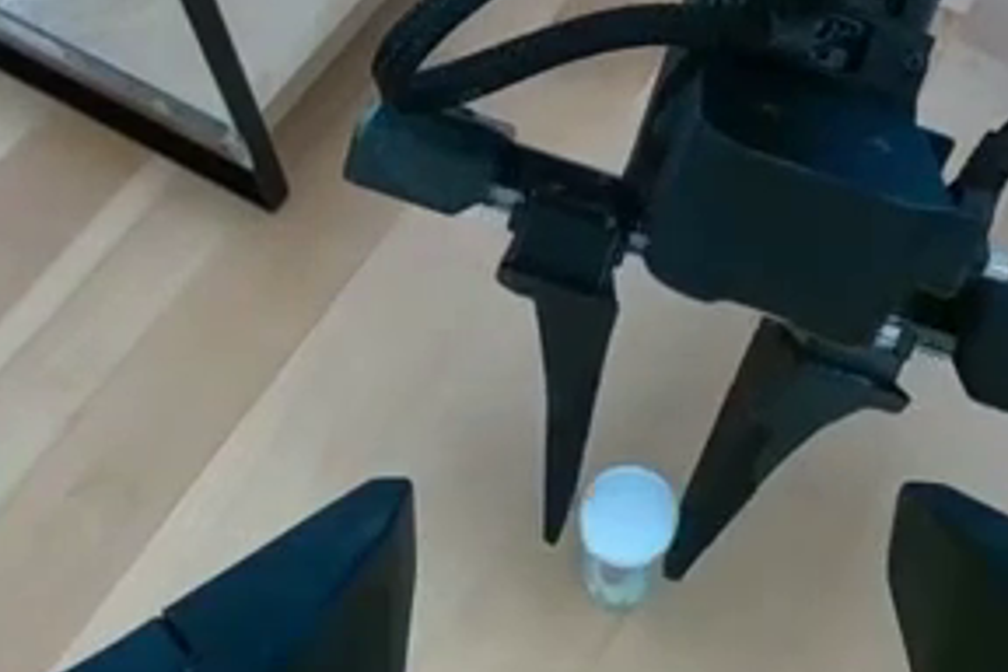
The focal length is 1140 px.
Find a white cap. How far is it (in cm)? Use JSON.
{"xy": [628, 516], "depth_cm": 29.7}
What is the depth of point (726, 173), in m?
0.20
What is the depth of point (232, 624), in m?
0.08
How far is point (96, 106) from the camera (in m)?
0.43
